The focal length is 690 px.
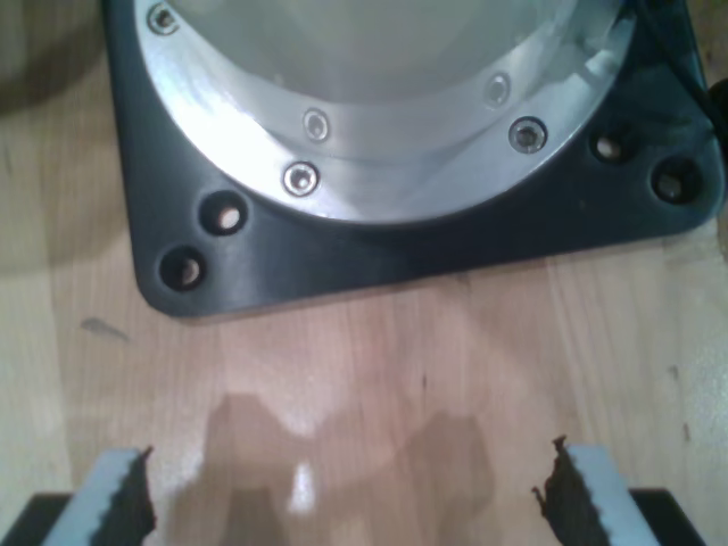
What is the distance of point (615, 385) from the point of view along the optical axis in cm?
16.8

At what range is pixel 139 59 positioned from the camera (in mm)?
180

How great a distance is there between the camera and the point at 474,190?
0.526 feet

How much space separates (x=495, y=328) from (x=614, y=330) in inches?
1.12

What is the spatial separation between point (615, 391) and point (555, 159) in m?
0.057

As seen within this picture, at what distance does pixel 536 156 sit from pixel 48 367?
0.436 feet

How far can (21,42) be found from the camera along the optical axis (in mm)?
192

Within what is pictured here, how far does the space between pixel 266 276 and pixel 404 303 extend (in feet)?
0.115

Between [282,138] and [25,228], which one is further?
[25,228]

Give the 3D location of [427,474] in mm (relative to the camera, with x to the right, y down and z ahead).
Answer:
(15, 48, 169)

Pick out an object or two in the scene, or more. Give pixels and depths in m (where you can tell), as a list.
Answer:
- black base plate (375, 233): 0.171 m
- bolted metal ring (387, 102)

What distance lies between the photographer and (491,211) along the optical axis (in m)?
0.169

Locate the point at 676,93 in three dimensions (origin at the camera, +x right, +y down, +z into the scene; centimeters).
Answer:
(7.5, -4.4, 16.9)

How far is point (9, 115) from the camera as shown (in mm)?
190

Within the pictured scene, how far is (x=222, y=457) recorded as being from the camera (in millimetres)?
174

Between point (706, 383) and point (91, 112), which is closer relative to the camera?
point (706, 383)

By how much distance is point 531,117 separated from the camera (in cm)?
16.1
